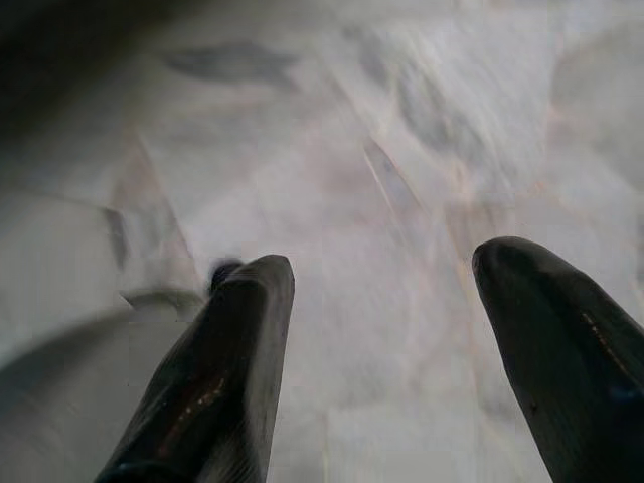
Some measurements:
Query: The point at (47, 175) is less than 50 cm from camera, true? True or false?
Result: false
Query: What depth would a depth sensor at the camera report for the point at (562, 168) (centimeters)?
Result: 68.6
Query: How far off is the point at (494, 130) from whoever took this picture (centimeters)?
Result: 68.1
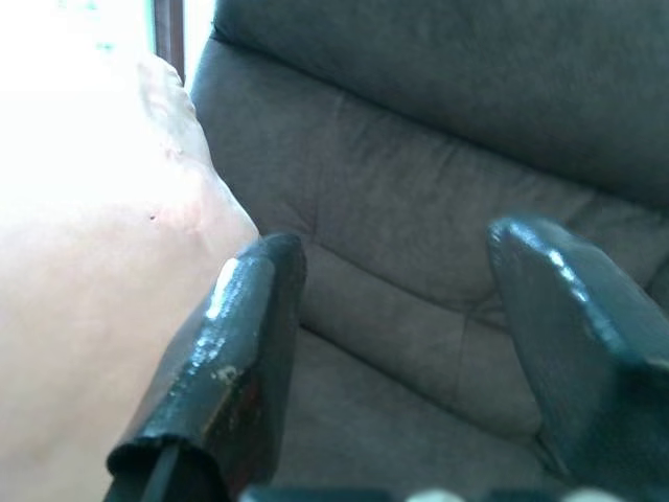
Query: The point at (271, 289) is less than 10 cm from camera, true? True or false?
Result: true
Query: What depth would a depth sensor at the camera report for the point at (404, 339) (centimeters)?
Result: 54.2
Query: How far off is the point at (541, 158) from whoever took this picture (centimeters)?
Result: 47.7
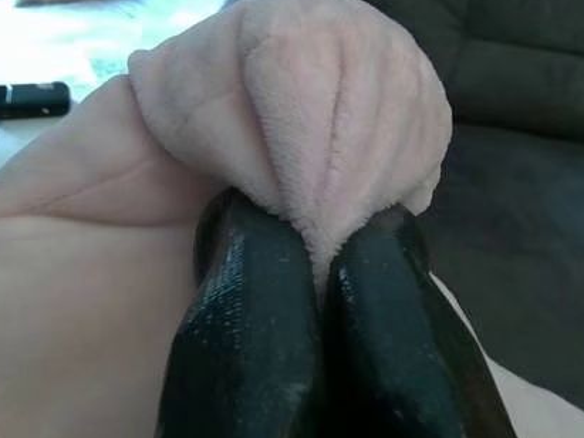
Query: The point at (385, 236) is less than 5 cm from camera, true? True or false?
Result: false
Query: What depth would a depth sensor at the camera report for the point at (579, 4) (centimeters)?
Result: 81.9
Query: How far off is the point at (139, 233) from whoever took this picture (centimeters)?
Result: 11.1
